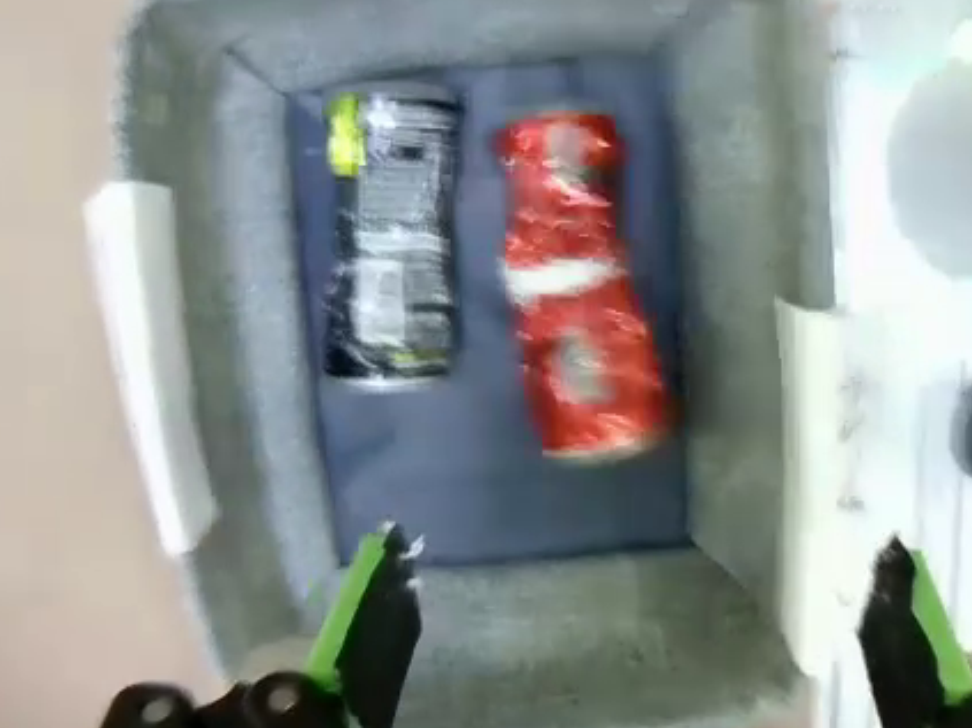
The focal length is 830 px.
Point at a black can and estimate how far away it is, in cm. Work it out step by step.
Location: (389, 237)
Endpoints: (392, 378), (395, 93)
Size in pixels = √((395 − 392)² + (378 − 93)²) = 285 px
Actual size ≈ 10.5 cm
Depth = focal length × actual size ÷ size in pixels = 830 × 10.5 ÷ 285 = 30.6 cm
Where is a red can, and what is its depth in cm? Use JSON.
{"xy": [580, 285], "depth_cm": 30.1}
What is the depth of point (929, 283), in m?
0.492
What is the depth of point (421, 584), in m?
0.354
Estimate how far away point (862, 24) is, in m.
0.462
